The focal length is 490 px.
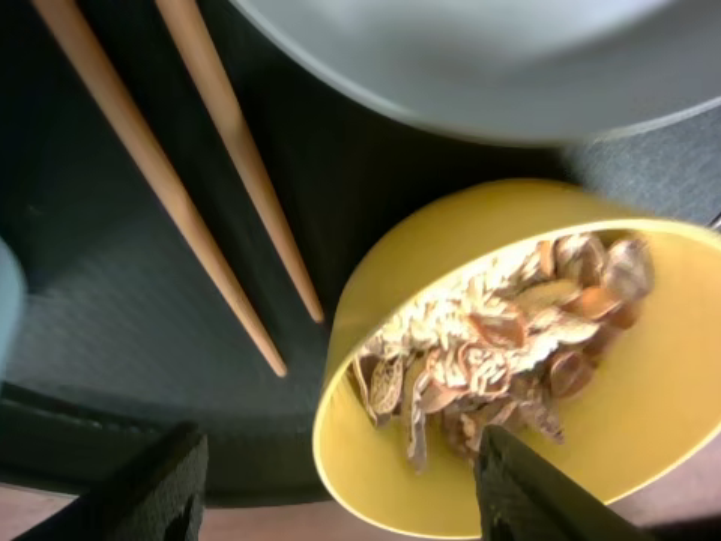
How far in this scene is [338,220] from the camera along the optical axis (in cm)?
13.9

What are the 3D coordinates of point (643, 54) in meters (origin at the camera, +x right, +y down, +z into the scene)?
(0.072, -0.055, 0.126)

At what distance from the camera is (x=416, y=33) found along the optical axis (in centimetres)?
11.3

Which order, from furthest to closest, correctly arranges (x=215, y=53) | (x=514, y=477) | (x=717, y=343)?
(x=717, y=343)
(x=215, y=53)
(x=514, y=477)

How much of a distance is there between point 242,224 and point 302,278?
0.080ft

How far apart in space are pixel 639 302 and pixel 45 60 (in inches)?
6.32

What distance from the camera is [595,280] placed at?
0.437 ft

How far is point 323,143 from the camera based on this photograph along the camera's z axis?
125mm

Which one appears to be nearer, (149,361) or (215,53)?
(215,53)

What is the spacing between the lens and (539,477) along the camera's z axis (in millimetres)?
72

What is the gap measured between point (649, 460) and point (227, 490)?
14.2 centimetres

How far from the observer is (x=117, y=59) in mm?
105

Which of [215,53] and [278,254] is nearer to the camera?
[215,53]

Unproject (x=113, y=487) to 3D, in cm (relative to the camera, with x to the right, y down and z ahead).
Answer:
(-3.4, 3.0, 6.5)

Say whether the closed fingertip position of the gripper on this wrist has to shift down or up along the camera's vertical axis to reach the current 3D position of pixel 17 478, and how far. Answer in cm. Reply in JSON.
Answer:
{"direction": "down", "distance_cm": 3.4}

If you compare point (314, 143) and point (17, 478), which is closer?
point (314, 143)

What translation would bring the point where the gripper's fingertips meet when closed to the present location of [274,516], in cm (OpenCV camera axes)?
(-3.7, 8.4, 13.9)

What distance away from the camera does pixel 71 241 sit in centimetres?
12.9

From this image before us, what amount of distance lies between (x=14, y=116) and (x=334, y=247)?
0.086 meters

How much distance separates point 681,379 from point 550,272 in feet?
0.151

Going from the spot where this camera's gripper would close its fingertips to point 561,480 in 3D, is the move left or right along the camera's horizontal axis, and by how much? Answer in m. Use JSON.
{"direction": "right", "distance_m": 0.033}

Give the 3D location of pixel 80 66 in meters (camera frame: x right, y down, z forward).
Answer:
(-0.061, -0.044, 0.102)

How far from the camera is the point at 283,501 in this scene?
0.188 meters

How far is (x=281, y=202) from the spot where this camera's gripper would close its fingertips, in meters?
0.068

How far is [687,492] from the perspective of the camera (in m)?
0.289

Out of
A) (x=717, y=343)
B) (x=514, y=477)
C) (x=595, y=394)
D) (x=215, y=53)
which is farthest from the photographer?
(x=595, y=394)

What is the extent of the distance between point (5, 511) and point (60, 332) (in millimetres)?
113
